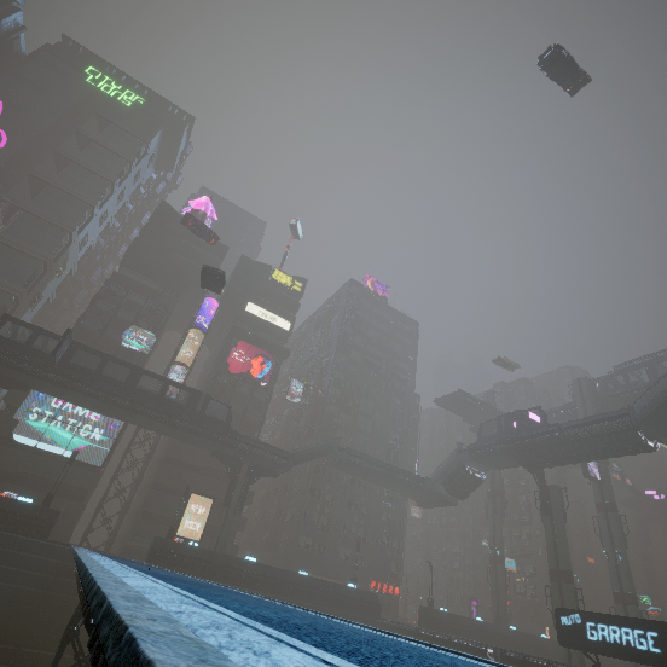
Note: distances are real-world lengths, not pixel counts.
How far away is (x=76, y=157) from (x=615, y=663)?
108 m

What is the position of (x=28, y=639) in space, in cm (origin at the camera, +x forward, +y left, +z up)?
(2655, 2095, -2099)

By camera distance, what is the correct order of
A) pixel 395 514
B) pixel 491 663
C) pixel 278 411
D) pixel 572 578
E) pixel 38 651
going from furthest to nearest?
pixel 278 411 → pixel 395 514 → pixel 572 578 → pixel 38 651 → pixel 491 663

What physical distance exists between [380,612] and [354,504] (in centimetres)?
1480

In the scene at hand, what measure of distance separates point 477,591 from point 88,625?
8613cm

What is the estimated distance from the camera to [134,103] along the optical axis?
69603 mm

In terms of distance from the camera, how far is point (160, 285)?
54439mm

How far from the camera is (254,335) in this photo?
5720cm

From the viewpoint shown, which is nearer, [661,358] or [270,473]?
[270,473]

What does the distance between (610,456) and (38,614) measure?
4764cm

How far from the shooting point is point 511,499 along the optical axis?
254ft

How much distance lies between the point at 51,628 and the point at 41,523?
706 centimetres

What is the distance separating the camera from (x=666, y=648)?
20960 mm

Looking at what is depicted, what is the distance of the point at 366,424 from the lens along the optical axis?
61.0 metres

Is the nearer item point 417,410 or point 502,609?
point 502,609

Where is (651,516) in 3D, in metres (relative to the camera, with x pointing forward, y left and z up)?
(77.32, -62.11, -35.74)

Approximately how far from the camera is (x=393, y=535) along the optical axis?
182 feet

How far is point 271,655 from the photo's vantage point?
1.59 meters

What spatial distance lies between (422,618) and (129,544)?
32.8 m

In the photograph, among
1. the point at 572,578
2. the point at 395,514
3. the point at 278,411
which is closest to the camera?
the point at 572,578

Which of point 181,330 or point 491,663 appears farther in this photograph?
point 181,330

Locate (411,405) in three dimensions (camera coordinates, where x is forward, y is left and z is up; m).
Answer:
(69.50, -13.81, -12.81)

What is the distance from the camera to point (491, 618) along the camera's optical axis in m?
72.5
